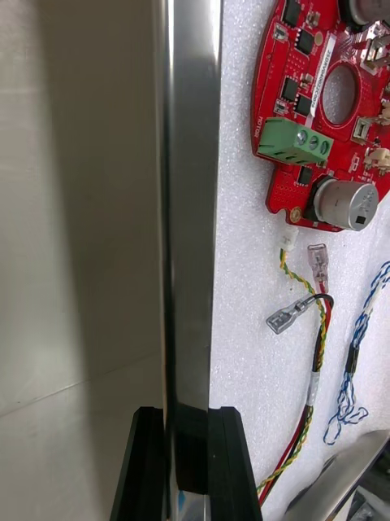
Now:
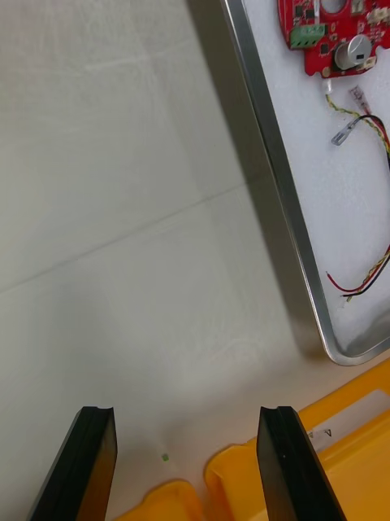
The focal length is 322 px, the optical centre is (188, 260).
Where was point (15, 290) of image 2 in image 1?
out of view
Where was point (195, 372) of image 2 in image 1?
out of view
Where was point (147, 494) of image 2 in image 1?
out of view
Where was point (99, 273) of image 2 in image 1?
out of view
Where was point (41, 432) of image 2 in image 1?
out of view
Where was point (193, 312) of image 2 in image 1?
out of view
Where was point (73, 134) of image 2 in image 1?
out of view
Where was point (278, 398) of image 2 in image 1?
out of view
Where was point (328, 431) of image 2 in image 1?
out of view
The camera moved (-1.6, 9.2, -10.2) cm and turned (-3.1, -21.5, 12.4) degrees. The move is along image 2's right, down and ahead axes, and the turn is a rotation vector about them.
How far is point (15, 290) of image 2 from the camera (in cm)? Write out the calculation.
Same point in image 1: out of view, so can't triangulate
Depth by eye ≈ 19.5 cm
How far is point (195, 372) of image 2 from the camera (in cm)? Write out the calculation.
Same point in image 1: out of view, so can't triangulate
Depth by eye ≈ 25.3 cm
